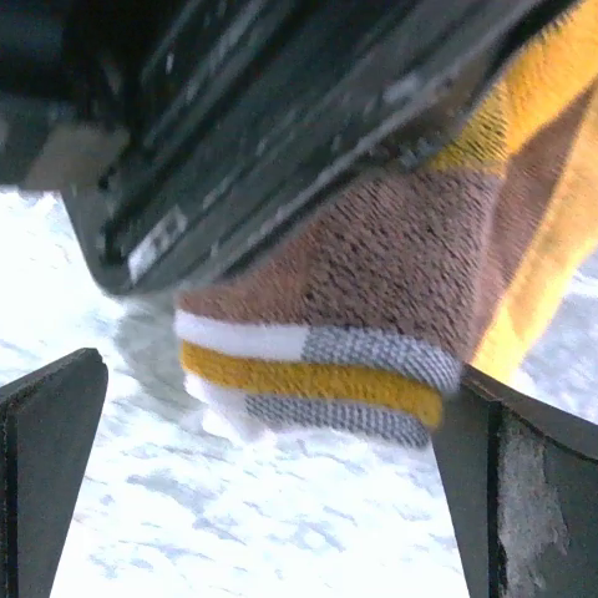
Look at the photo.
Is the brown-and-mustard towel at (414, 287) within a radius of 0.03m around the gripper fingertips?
no

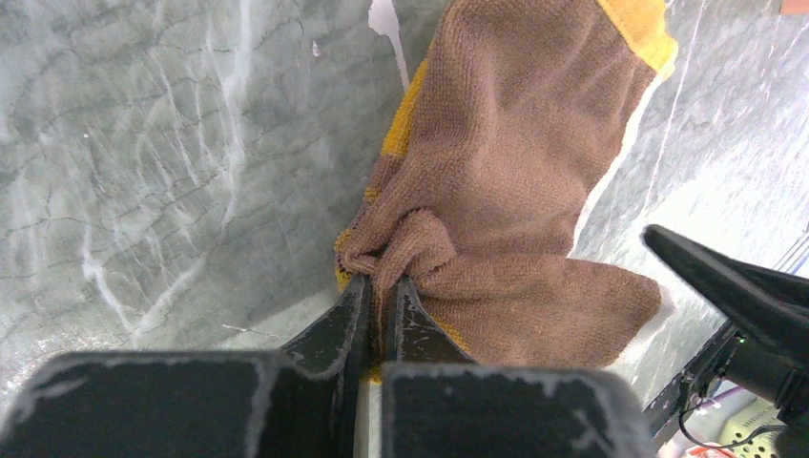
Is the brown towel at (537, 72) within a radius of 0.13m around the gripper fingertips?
yes

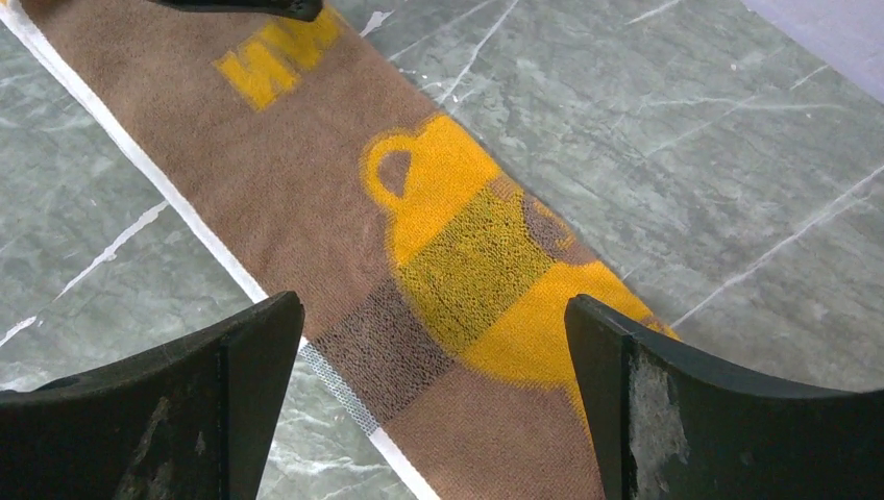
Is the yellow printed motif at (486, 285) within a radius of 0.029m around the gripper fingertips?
no

